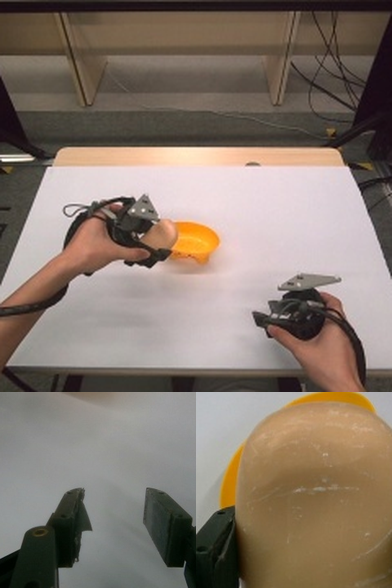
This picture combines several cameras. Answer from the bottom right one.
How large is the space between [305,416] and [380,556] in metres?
0.049

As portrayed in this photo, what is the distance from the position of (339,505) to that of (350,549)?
0.014 meters

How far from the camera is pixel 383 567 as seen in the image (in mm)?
81

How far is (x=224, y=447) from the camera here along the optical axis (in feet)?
0.819

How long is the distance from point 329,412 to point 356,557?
4.5 centimetres

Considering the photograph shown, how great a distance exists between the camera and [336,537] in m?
0.076

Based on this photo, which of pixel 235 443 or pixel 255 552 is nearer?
pixel 255 552

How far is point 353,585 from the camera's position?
7.7cm

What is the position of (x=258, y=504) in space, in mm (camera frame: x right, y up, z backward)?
(-11, -4, -79)

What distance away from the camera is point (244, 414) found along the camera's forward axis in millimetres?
264

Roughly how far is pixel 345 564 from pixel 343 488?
0.90 inches

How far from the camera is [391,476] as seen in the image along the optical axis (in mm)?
80

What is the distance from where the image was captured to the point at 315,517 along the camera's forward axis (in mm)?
76

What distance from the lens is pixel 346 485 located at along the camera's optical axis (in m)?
0.076

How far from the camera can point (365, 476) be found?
0.076 metres

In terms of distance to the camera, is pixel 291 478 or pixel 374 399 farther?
pixel 374 399

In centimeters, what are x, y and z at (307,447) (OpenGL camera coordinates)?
(0.4, 1.2, -7.5)

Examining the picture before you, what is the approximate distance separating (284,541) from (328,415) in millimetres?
40

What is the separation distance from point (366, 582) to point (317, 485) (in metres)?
0.034

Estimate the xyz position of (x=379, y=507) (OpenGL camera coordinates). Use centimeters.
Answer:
(2.6, -0.6, -7.9)

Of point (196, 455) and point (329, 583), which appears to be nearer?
point (329, 583)
